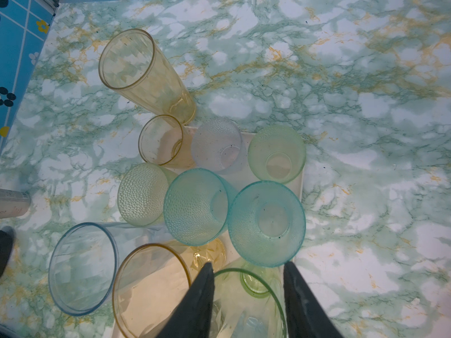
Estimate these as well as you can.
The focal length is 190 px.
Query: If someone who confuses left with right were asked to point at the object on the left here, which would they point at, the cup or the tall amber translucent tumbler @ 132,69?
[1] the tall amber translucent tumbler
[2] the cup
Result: [2]
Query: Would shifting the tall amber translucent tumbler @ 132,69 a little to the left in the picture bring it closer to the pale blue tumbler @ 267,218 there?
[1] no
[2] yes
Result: [1]
